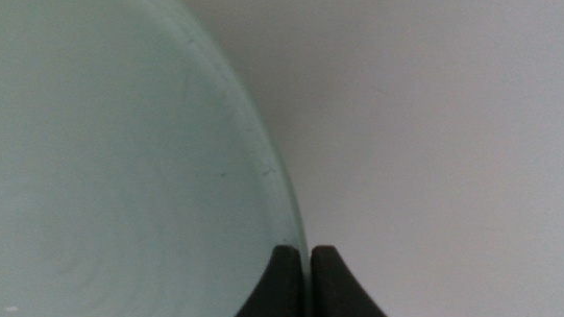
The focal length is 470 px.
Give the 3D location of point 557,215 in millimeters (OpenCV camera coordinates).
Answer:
(89, 18, 155)

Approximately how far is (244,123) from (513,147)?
84 millimetres

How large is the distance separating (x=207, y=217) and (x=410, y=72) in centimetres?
7.4

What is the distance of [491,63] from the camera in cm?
14.1

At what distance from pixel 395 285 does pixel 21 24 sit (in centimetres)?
14.2

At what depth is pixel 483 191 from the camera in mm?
153

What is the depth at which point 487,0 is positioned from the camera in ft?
0.446

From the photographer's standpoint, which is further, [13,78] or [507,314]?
[507,314]

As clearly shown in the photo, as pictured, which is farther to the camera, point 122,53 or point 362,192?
point 362,192

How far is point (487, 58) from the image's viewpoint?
5.55 inches

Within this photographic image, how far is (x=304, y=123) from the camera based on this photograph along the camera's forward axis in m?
0.148

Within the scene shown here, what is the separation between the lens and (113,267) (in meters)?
0.148

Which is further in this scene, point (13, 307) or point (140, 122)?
point (13, 307)

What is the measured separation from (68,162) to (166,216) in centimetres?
3.4

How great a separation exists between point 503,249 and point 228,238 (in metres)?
0.092

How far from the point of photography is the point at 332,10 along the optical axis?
0.137 metres

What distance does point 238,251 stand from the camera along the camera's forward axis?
141mm

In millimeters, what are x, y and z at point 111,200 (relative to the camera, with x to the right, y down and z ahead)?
(-52, 13, 142)

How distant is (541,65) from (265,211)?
0.301ft

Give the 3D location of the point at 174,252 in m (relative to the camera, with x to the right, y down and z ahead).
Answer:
(-0.033, 0.029, 0.143)

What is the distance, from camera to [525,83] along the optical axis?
14.3cm
